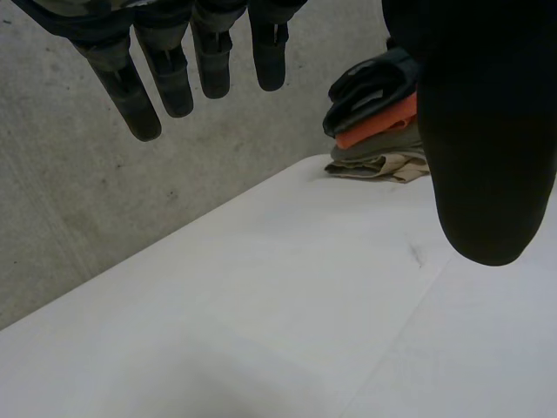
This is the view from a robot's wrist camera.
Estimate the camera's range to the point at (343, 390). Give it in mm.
Around 259 millimeters.
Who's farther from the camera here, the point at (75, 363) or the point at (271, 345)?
The point at (75, 363).
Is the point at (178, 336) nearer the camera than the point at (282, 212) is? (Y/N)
Y.
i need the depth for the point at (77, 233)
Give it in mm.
Around 605 millimeters.
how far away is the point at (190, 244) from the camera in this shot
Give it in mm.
Around 628 millimeters.
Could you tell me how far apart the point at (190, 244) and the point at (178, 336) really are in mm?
Around 266 millimeters.
